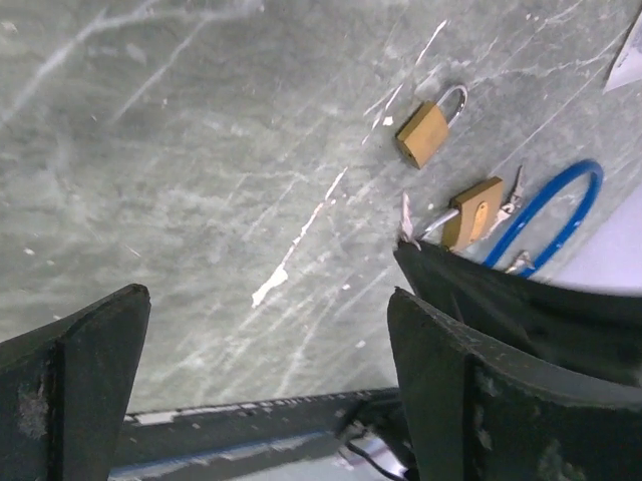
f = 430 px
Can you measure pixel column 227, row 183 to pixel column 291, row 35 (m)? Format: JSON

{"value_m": 0.079}

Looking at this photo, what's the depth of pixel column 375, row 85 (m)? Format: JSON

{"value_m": 0.250}

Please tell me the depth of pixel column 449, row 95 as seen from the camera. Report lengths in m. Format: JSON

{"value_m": 0.294}

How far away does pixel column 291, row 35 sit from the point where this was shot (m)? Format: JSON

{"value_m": 0.200}

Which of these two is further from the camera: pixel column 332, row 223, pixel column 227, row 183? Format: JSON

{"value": "pixel column 332, row 223"}

